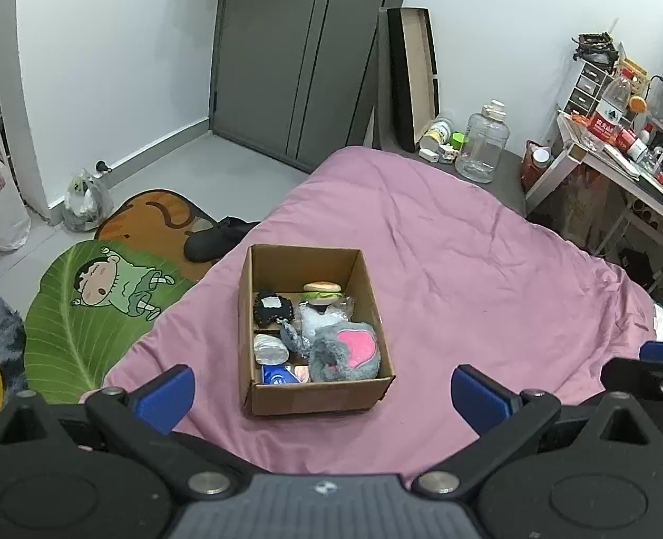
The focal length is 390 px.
1. Is the spot at pixel (222,405) less than 600 mm from the camera? Write 1 for yes and 0 for no.
1
2. Would you say the spot at pixel (464,184) is behind the spot at pixel (419,109), depth-wise, from the camera's view? Write 1 for yes and 0 for no.
0
3. From where the camera sits, does the spot at pixel (348,171) lie nearer than the spot at pixel (134,145)? Write 1 for yes and 0 for no.
1
4. Please compute the straight-line distance between the spot at pixel (222,405) and the spot at pixel (419,109).
Roughly 1023 mm in a straight line.
5. the spot at pixel (255,138) vs the spot at pixel (471,175), which is further away
My answer is the spot at pixel (255,138).
